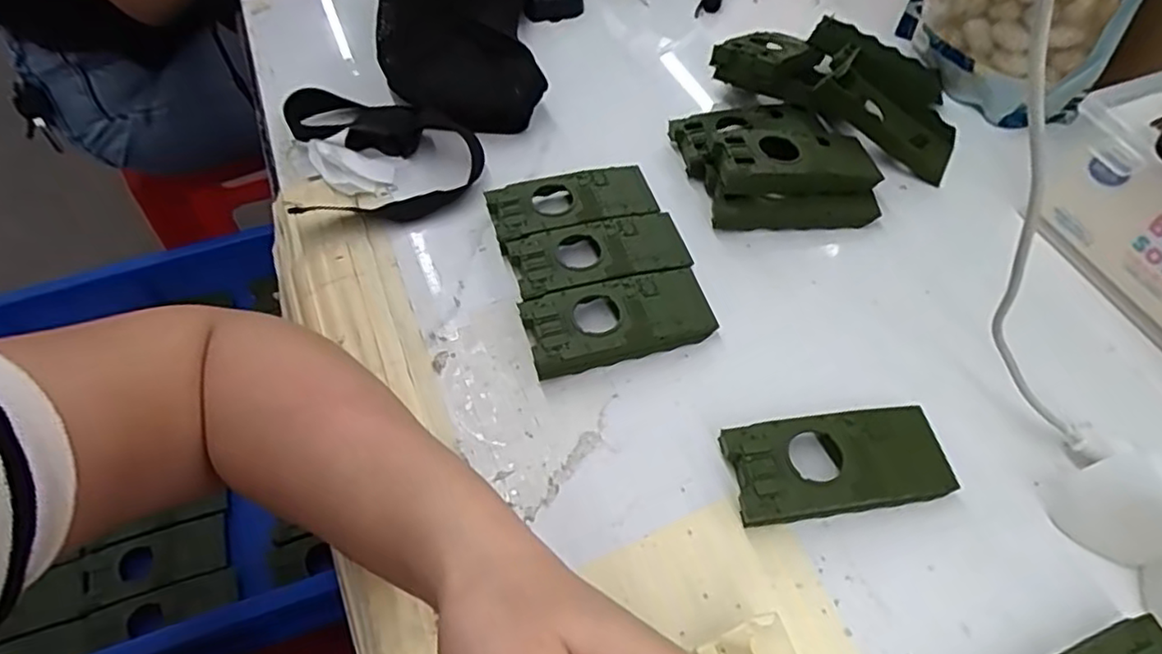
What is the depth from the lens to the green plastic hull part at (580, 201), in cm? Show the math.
Edge pixels: (490, 216), (647, 183)
Actual size across the view ~ 10.4 cm
Size in pixels = sqrt((647 - 490)**2 + (216 - 183)**2) = 160 px
Focal length ~ 660 px
Depth = focal length * actual size / size in pixels = 660 * 10.4 / 160 = 42.9 cm
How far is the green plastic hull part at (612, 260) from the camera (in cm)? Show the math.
Edge pixels: (513, 270), (679, 234)
Actual size across the view ~ 10.3 cm
Size in pixels = sqrt((679 - 513)**2 + (270 - 234)**2) = 170 px
Depth = focal length * actual size / size in pixels = 660 * 10.3 / 170 = 40.0 cm
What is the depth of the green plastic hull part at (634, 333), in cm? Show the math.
Edge pixels: (529, 342), (705, 298)
Actual size across the view ~ 10.3 cm
Size in pixels = sqrt((705 - 529)**2 + (342 - 298)**2) = 181 px
Depth = focal length * actual size / size in pixels = 660 * 10.3 / 181 = 37.6 cm
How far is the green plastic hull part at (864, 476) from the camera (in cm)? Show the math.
Edge pixels: (736, 478), (941, 447)
Actual size across the view ~ 10.1 cm
Size in pixels = sqrt((941 - 736)**2 + (478 - 447)**2) = 207 px
Depth = focal length * actual size / size in pixels = 660 * 10.1 / 207 = 32.2 cm
